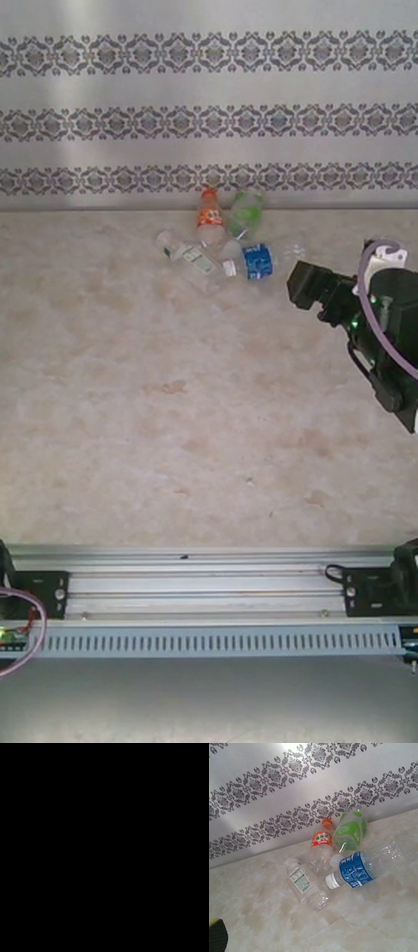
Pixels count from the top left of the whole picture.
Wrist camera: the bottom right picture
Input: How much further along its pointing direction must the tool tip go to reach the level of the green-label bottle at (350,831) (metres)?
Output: 0.360 m or so.
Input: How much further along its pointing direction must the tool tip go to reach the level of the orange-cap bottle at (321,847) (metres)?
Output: 0.358 m or so.
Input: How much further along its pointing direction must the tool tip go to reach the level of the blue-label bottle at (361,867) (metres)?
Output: 0.252 m or so.
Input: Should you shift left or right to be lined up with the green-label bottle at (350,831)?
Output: I'm going with right.
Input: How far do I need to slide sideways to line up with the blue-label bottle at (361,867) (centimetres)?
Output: Looks like 6.6 cm to the right.
